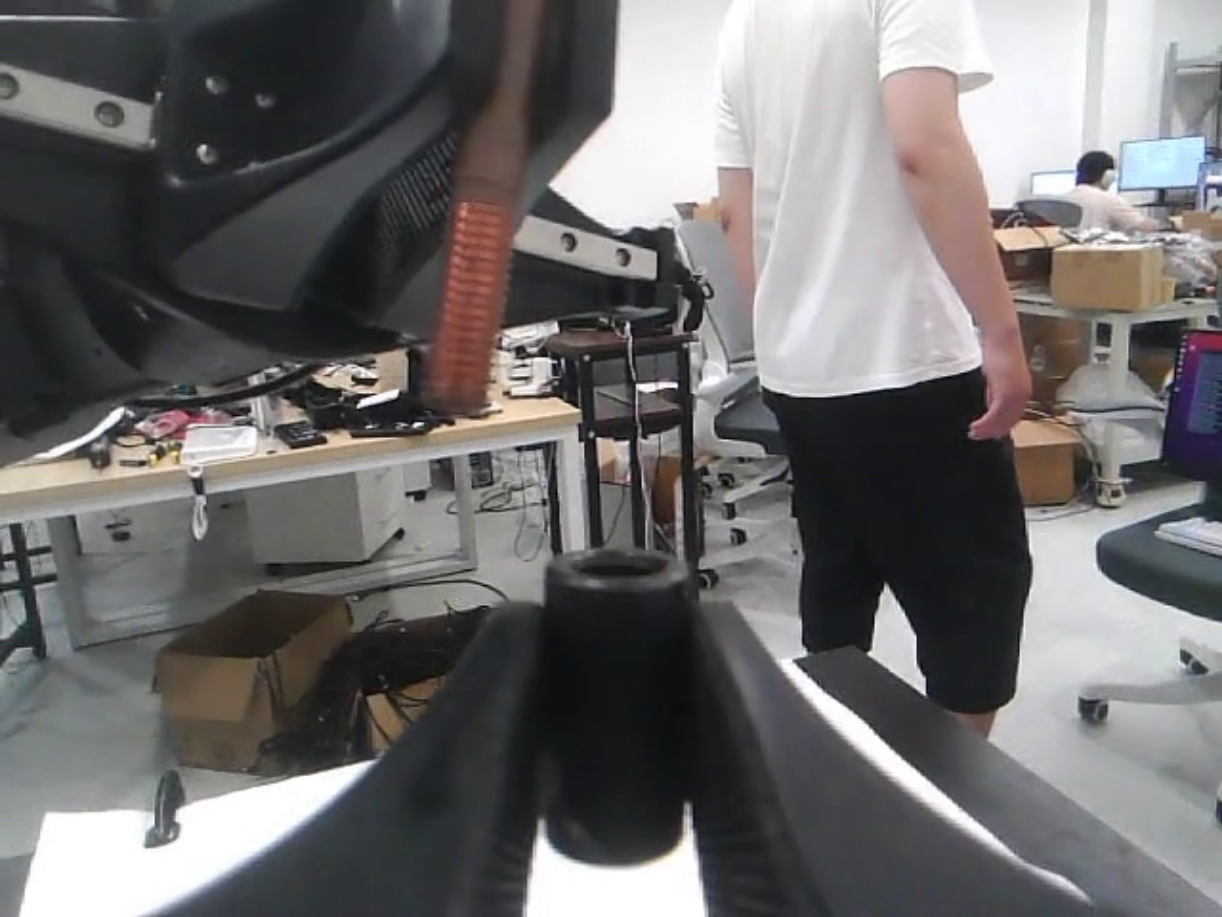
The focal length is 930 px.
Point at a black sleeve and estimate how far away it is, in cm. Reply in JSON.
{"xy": [615, 719], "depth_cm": 10.5}
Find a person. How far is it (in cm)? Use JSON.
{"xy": [862, 325], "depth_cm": 121.8}
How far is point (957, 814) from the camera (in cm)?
63.7
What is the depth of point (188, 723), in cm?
194.4
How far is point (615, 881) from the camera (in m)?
0.59
